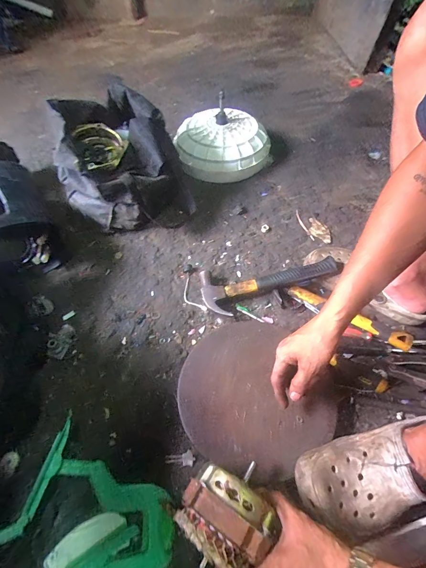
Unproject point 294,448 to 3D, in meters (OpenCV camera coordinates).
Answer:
(0.122, 0.246, 0.438)

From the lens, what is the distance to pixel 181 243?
735 millimetres

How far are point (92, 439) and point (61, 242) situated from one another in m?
0.442

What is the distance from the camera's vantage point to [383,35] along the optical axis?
115.5 cm

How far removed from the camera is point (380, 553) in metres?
0.387

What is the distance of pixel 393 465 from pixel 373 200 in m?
0.680

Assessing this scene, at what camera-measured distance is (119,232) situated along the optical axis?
743mm

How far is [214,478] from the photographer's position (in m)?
0.356

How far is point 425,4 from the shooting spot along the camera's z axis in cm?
38.4

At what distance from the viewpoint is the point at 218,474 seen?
1.178ft

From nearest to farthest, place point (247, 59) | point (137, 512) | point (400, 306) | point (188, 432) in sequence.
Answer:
point (137, 512) < point (188, 432) < point (400, 306) < point (247, 59)

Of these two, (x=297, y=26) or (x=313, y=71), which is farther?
(x=297, y=26)

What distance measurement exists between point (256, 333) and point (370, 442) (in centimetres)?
23.7

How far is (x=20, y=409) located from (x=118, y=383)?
15.3 centimetres

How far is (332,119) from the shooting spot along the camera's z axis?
1.067 m

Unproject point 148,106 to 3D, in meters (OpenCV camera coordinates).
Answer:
(-0.150, -0.415, 0.687)

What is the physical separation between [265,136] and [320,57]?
92.1 cm

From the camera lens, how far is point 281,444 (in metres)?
0.443

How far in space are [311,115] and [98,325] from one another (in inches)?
41.84

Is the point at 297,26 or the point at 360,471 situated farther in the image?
the point at 297,26

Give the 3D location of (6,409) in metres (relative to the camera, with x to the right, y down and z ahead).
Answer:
(-0.329, 0.200, 0.467)

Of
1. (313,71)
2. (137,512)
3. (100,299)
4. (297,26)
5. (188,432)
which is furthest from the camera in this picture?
(297,26)

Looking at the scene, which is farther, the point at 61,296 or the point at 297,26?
the point at 297,26
